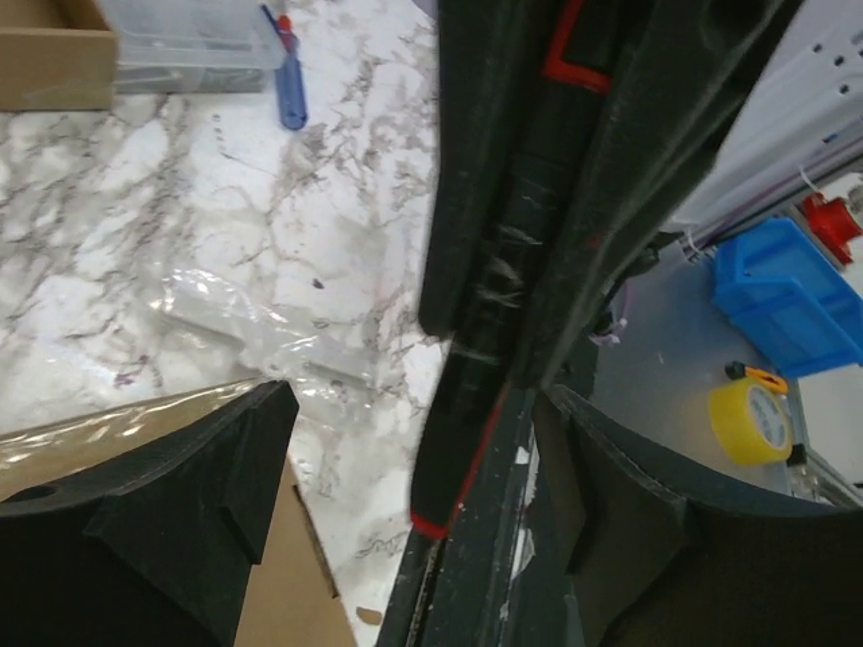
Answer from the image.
Query: right or left: where does the cardboard box located at column 58, row 43 have to go to get to the brown cardboard packet located at column 291, row 607?
A: left
B: right
Result: B: right
Query: Moving 10 cm along the pointing direction, do the gripper's fingertips overshoot the cardboard box located at column 58, row 43?
A: Yes
B: No
Result: B: No
Query: In this photo, which way must the brown cardboard packet located at column 291, row 607 travel vertically to reach the cardboard box located at column 58, row 43: up or down?
A: up
B: down
Result: A: up
